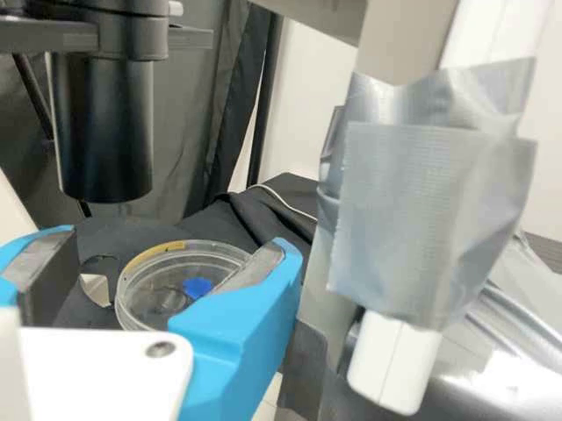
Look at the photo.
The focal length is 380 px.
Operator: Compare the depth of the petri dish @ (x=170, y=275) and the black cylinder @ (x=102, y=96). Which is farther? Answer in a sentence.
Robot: The petri dish is further away.
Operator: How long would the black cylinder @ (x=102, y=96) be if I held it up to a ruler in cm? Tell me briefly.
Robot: About 6.9 cm.
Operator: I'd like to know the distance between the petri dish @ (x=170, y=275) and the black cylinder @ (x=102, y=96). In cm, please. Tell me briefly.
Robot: Around 13.6 cm, point to point.
